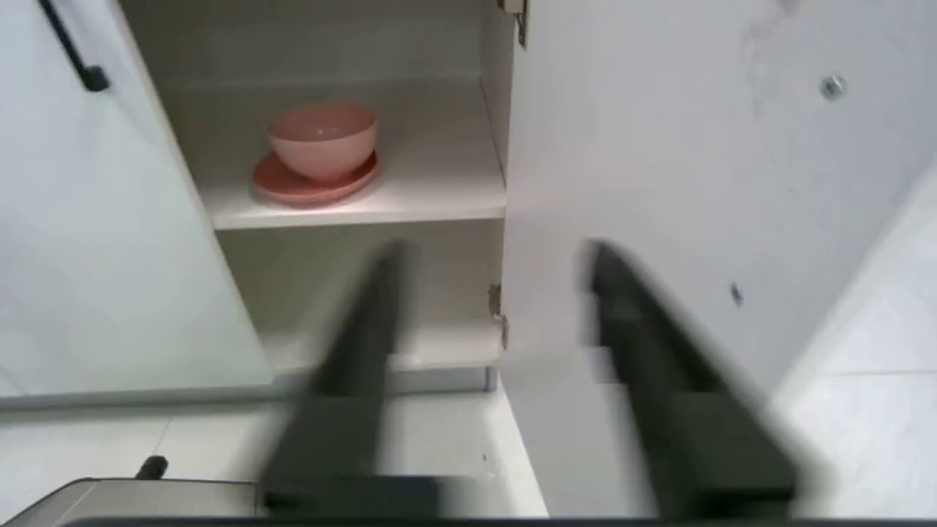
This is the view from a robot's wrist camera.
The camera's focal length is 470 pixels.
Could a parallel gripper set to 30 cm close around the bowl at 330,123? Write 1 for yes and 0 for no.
1
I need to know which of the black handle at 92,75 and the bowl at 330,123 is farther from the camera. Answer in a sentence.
Between the black handle at 92,75 and the bowl at 330,123, the greater distance from the camera belongs to the bowl.
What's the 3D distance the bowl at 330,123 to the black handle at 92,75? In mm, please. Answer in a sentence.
In the real scene, the bowl at 330,123 and the black handle at 92,75 are separated by 283 mm, point to point.
